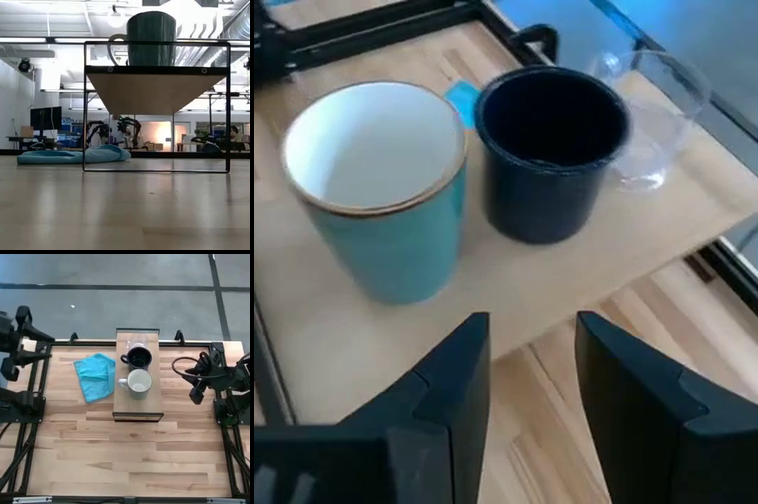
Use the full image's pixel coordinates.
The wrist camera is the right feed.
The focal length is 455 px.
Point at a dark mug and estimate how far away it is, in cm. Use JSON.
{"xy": [552, 133], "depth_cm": 34.6}
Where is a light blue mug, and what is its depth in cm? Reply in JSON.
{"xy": [381, 189], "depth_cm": 22.3}
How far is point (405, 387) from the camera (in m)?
0.068
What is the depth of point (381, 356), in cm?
29.5
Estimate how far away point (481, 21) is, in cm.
75.0
